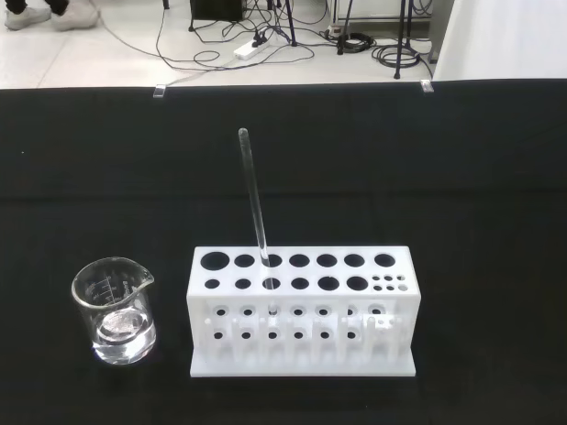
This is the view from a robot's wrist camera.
the depth at the white test tube rack at pixel <302, 317> (metres)? Leave out the unit.
Answer: 0.558
the depth at the spot at pixel <303, 379> (metres)? Leave out the unit.
Answer: 0.572
the depth at the spot at pixel <541, 72> (metres)? Leave out the unit.
Answer: 1.395
